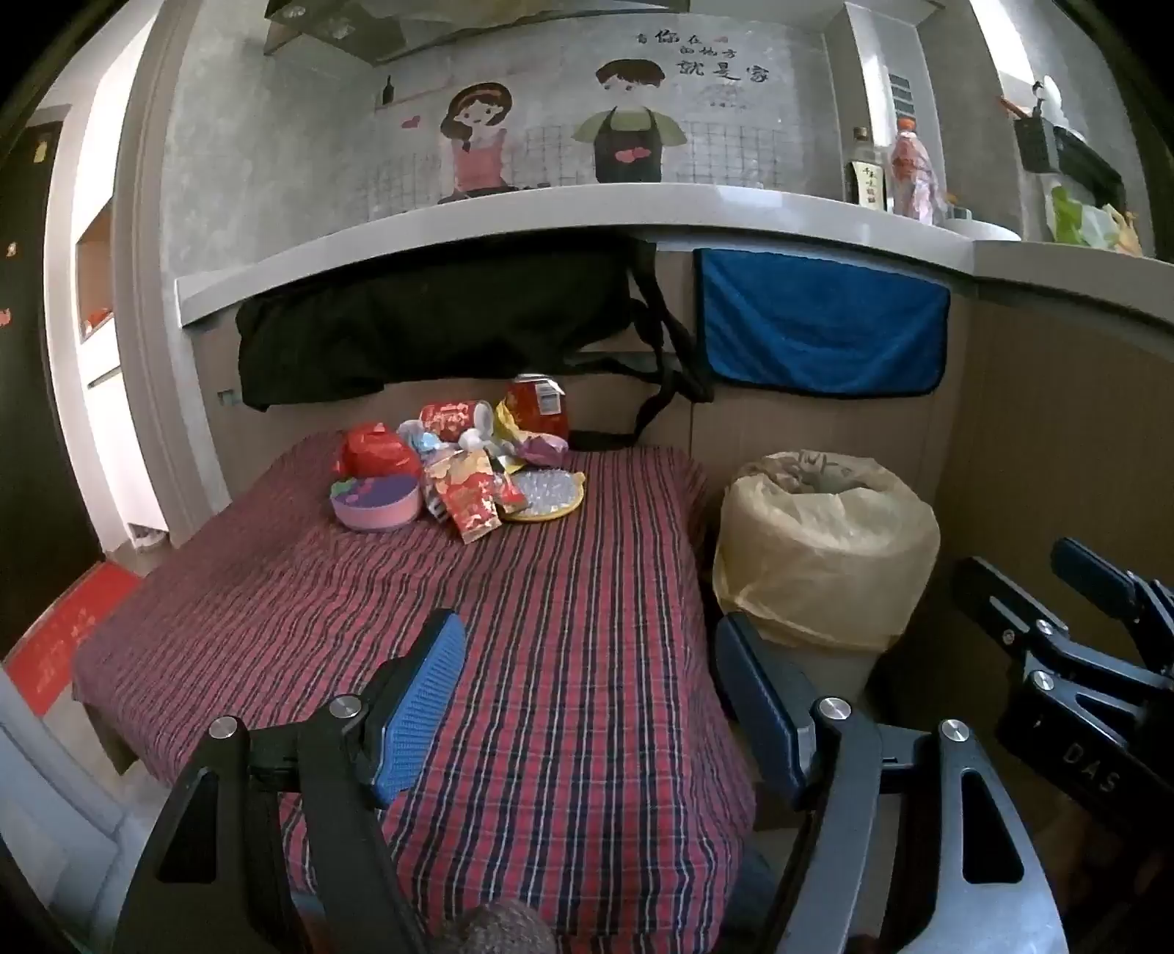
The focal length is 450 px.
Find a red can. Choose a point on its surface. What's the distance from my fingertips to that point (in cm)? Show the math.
Where the fingertips would meet: at (586, 612), depth ≈ 13.1 cm
Red can: at (536, 398), depth ≈ 50.4 cm
Ahead = object depth - fingertip depth = 50.4 - 13.1 = 37.3 cm
Right of the fingertips ≈ -5.8 cm
Down from the fingertips ≈ -14.4 cm
Distance = sqrt(ahead^2 + right^2 + down^2) = sqrt(37.3^2 + (-5.8)^2 + (-14.4)^2) = 40.4 cm
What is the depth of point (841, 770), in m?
0.05
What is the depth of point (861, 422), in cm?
52.7
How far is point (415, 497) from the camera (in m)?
0.43
